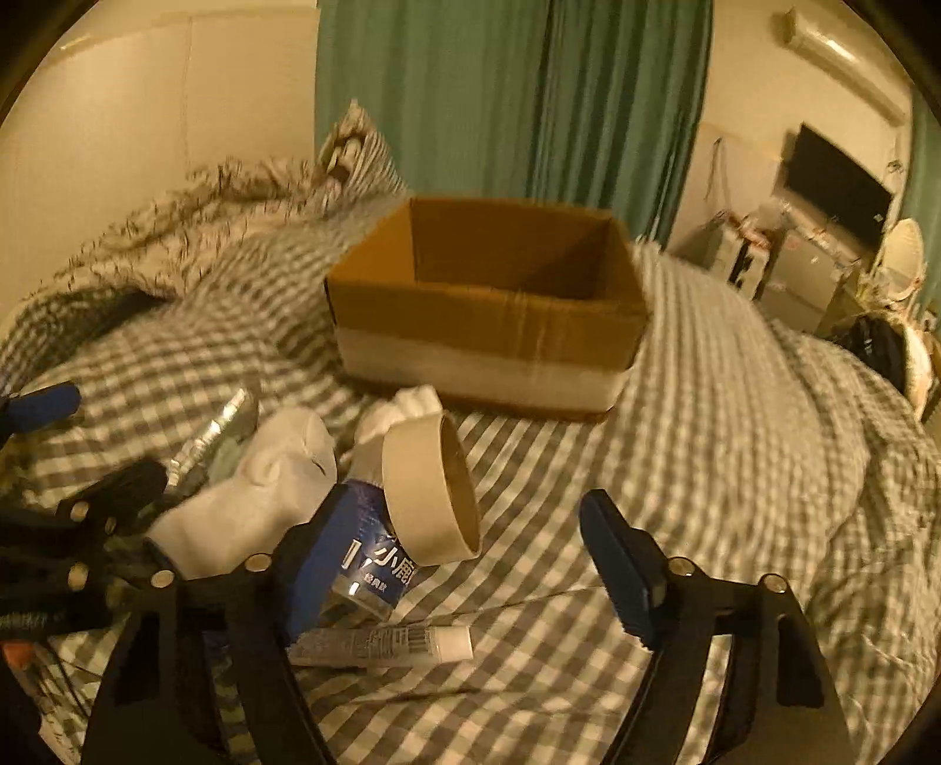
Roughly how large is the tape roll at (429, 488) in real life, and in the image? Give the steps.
Real span ≈ 7.4 cm
Edge pixels: (411, 419), (445, 562)
Span in the image = √((445 − 411)² + (562 − 419)²) = 147 px
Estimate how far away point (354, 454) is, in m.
0.210
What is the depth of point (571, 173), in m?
1.836
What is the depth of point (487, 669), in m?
0.144
